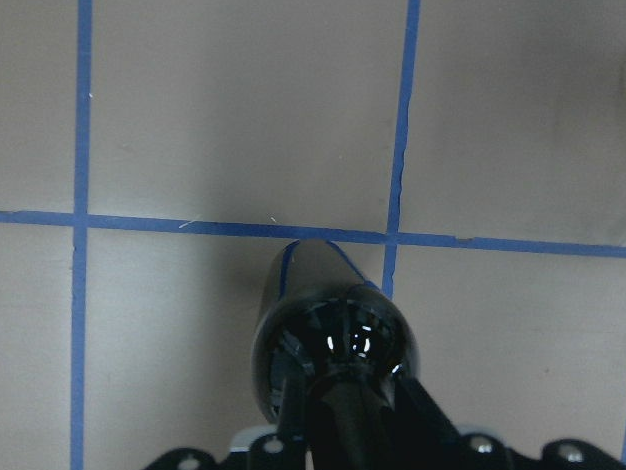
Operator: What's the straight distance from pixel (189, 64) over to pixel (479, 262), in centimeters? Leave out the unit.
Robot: 28.0
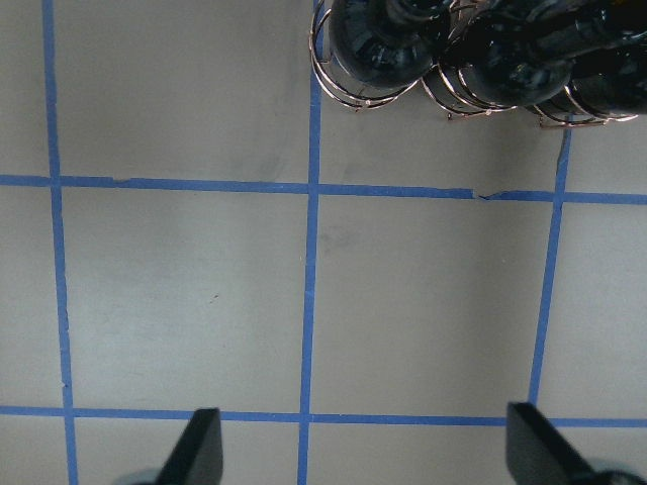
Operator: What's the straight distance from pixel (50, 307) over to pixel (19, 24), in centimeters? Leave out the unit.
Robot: 26.5
